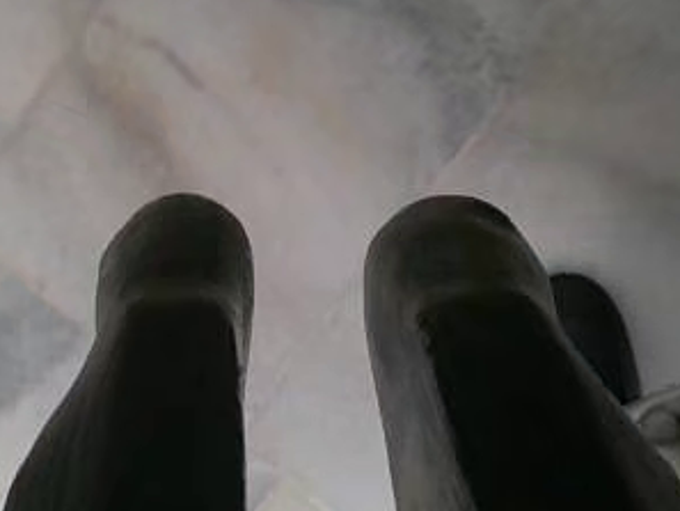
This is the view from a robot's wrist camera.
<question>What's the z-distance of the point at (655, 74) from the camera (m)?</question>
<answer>0.588</answer>
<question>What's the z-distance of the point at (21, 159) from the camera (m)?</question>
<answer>0.627</answer>
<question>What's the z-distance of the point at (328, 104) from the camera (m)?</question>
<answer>0.606</answer>
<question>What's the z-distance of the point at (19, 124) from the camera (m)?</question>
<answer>0.626</answer>
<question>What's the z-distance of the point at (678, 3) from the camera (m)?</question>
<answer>0.584</answer>
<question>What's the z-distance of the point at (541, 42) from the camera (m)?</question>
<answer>0.592</answer>
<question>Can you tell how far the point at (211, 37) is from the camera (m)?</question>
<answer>0.610</answer>
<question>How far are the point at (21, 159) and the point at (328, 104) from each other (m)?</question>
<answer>0.216</answer>
